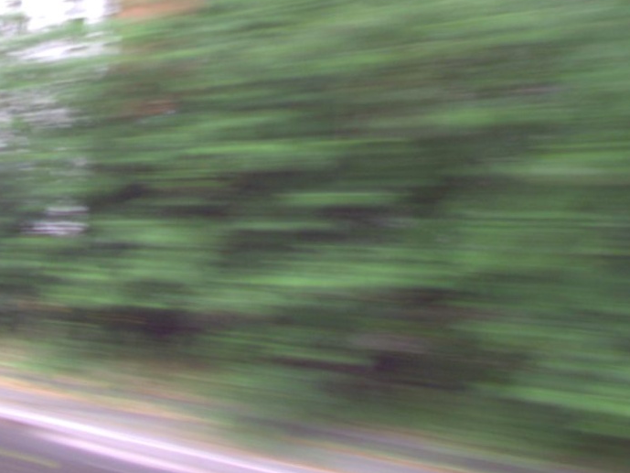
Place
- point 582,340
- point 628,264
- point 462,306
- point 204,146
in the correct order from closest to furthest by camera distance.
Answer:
point 628,264
point 204,146
point 462,306
point 582,340

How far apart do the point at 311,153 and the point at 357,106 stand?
1.46 feet

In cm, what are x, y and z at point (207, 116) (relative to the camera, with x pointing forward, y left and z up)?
(566, 67, 72)

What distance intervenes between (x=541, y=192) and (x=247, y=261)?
1555mm

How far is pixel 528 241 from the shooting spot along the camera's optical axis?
4.44 metres

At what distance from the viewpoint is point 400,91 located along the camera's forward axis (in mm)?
4401

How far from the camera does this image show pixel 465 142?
4.98 metres

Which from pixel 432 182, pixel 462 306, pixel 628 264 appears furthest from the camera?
pixel 462 306

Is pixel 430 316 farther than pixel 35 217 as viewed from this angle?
No

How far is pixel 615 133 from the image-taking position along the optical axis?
4.35 m

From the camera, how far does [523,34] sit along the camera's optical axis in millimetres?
4590

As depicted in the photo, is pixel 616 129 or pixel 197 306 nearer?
pixel 616 129

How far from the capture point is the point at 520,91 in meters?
4.99

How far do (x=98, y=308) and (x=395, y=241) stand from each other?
9.42 feet

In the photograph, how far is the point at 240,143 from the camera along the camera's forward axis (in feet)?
16.1

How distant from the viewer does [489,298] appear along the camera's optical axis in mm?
5098

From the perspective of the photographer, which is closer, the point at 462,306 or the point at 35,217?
the point at 462,306

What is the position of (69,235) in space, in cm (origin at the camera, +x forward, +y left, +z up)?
(635, 174, 0)

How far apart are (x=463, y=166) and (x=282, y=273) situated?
1114 mm

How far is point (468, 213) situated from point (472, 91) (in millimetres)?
664

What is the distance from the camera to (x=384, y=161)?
15.2 feet

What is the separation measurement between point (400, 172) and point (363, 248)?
0.70 m

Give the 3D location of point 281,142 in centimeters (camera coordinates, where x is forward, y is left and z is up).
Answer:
(484, 18, 48)
